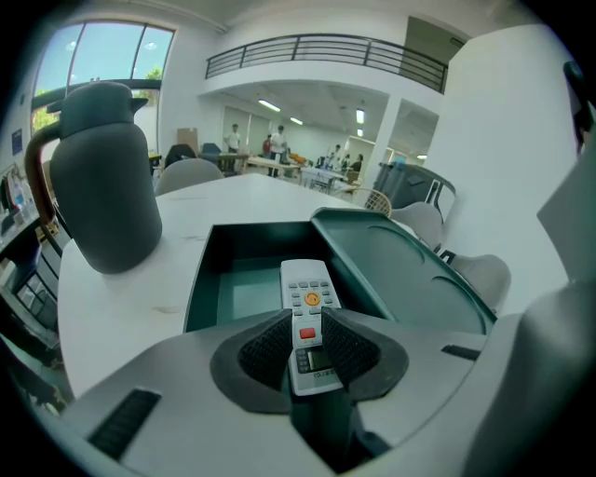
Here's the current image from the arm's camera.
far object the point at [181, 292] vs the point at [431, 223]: the point at [431, 223]
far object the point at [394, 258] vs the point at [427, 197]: the point at [427, 197]
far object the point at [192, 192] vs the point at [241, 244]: the point at [192, 192]
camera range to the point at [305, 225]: 19 centimetres
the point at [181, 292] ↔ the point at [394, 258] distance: 25 centimetres
